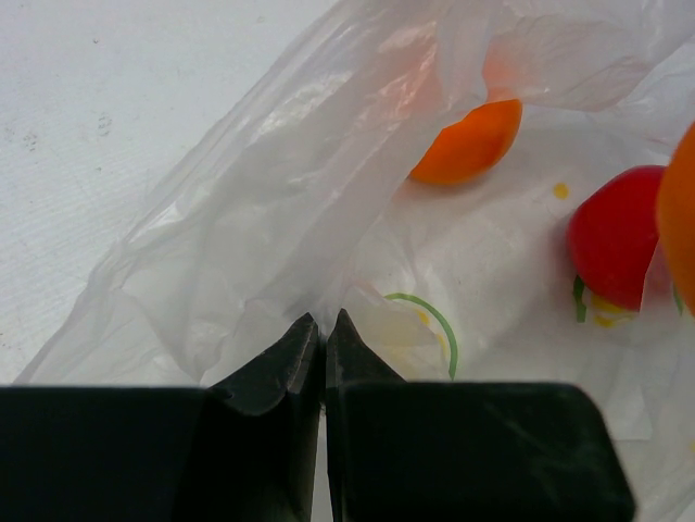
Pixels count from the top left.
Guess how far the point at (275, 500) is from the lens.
63 millimetres
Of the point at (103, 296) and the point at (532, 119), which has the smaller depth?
the point at (103, 296)
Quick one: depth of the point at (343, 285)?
238 millimetres
